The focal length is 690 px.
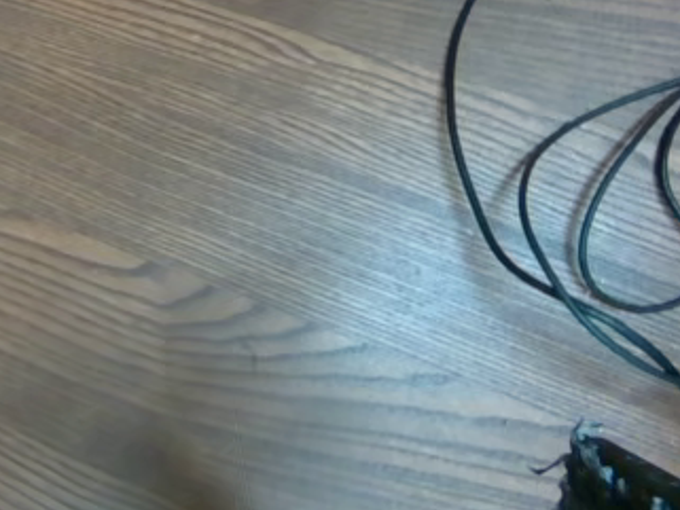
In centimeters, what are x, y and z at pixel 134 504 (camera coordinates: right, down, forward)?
(-11.6, 14.1, 38.0)

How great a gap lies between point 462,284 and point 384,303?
0.147 ft

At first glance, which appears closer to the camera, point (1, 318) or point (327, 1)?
point (1, 318)

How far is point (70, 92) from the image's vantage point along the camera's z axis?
1.327ft

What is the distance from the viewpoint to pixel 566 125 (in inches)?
16.28

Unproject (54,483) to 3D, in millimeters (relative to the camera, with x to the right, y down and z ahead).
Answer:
(-163, 132, 379)

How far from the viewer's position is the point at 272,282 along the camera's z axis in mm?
397

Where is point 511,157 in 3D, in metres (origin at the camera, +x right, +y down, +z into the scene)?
(0.097, -0.056, 0.411)

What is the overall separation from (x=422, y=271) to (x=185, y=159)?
0.153 metres

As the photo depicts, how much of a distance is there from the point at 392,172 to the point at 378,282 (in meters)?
0.065

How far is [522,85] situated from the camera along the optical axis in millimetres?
417

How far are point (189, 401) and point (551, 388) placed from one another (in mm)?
200

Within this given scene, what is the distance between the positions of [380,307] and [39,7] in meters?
0.284

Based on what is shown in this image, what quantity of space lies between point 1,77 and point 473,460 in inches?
14.20

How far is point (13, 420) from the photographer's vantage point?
382mm

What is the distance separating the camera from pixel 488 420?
0.395 m

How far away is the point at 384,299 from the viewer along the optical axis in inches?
15.72

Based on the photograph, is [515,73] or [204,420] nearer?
[204,420]

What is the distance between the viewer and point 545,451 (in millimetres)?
395

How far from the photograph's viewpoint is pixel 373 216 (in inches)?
15.91
